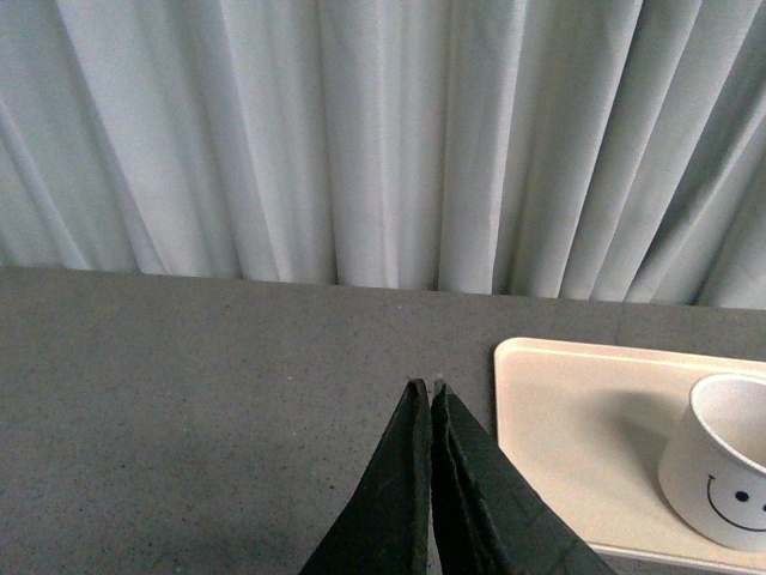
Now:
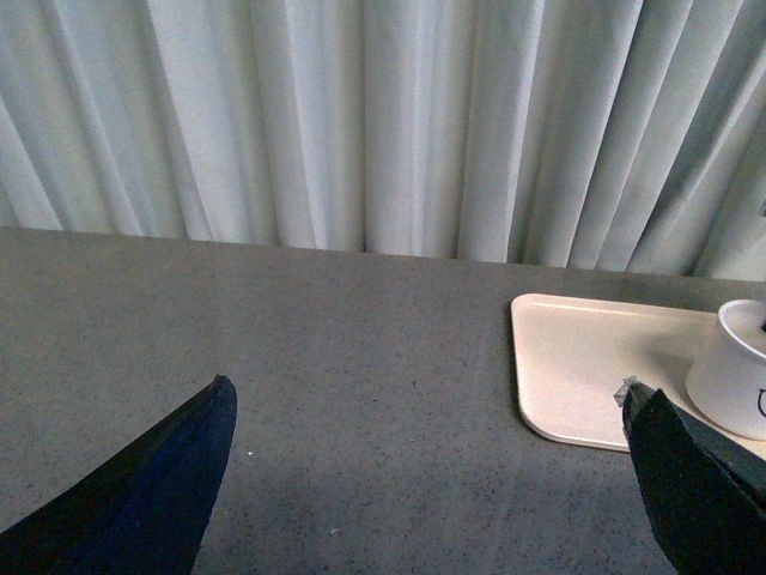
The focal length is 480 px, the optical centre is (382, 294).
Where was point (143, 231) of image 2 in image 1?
[89, 265]
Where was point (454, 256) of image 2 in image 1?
[433, 287]
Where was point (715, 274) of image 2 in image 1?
[724, 303]
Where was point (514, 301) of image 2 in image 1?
[497, 347]
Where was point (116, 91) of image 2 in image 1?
[42, 112]
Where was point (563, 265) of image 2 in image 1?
[554, 295]
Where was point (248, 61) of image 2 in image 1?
[189, 76]
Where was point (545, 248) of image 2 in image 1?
[534, 276]
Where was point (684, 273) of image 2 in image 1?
[689, 302]
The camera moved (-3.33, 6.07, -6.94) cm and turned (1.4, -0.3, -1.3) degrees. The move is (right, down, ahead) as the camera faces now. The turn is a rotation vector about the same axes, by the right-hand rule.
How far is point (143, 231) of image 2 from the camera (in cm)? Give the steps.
Same point in image 1: (89, 265)
Lens distortion: small
With the camera's turn undone = (89, 265) rotated by (-1.4, 0.3, 1.3) degrees = (93, 270)
Parallax in x = 93 − 143 = -50 px
Pixels from centre = 93 − 382 = -289 px
Depth = (focal length × move right − pixels from centre × move ahead) ÷ parallax = (480 × (-3.33) − (-289) × (-6.94)) ÷ (-50) = (-1598.4 − 2005.66) ÷ (-50) = -3604.06 ÷ (-50) = 72.1 cm
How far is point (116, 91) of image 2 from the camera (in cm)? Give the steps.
Same point in image 1: (42, 112)
Lens distortion: small
With the camera's turn undone = (42, 112) rotated by (-1.4, 0.3, 1.3) degrees = (53, 118)
Parallax in x = 53 − 116 = -63 px
Pixels from centre = 53 − 382 = -329 px
Depth = (focal length × move right − pixels from centre × move ahead) ÷ parallax = (480 × (-3.33) − (-329) × (-6.94)) ÷ (-63) = (-1598.4 − 2283.26) ÷ (-63) = -3881.66 ÷ (-63) = 61.6 cm
